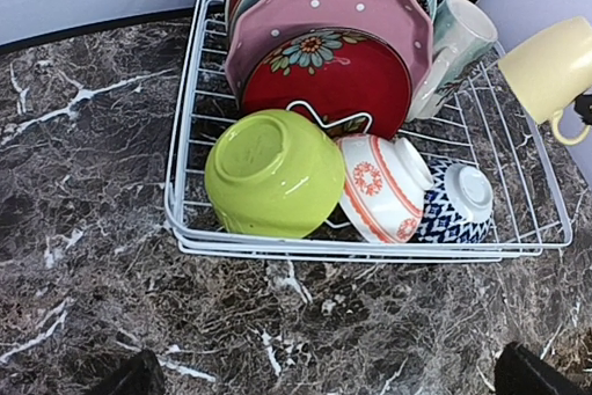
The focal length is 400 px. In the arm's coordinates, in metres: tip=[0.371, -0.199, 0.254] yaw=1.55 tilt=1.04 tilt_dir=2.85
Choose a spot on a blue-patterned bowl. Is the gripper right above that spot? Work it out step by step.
Blue-patterned bowl: pixel (459, 205)
Going straight down, the gripper lands at: (204, 379)
Offset right in the picture ≈ 0.218 m
Offset up in the picture ≈ 0.162 m
Picture right, in the arm's axes = (cos(yaw), sin(yaw)) = (cos(1.55), sin(1.55)) = (0.021, 1.000)
Picture up, in the arm's axes = (-sin(yaw), cos(yaw)) = (-1.000, 0.021)
Move = offset right * picture right + offset up * picture up = 0.218 * (0.021, 1.000) + 0.162 * (-1.000, 0.021) = (-0.157, 0.221) m
Goal = tip + move = (0.371, -0.199) + (-0.157, 0.221) = (0.214, 0.022) m
Distance to move = sqrt((-0.157)^2 + 0.221^2) = 0.271 m
Lined up (within 0.02 m)? 0.271 >= 0.02, so no
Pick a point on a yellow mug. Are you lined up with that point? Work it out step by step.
Yellow mug: pixel (561, 60)
Going straight down, the gripper lands at: (204, 379)
Offset right in the picture ≈ 0.249 m
Offset up in the picture ≈ 0.244 m
Picture right, in the arm's axes = (cos(yaw), sin(yaw)) = (cos(1.55), sin(1.55)) = (0.021, 1.000)
Picture up, in the arm's axes = (-sin(yaw), cos(yaw)) = (-1.000, 0.021)
Move = offset right * picture right + offset up * picture up = 0.249 * (0.021, 1.000) + 0.244 * (-1.000, 0.021) = (-0.239, 0.254) m
Goal = tip + move = (0.371, -0.199) + (-0.239, 0.254) = (0.132, 0.055) m
Distance to move = sqrt((-0.239)^2 + 0.254^2) = 0.349 m
Lined up (within 0.02 m)? 0.349 >= 0.02, so no
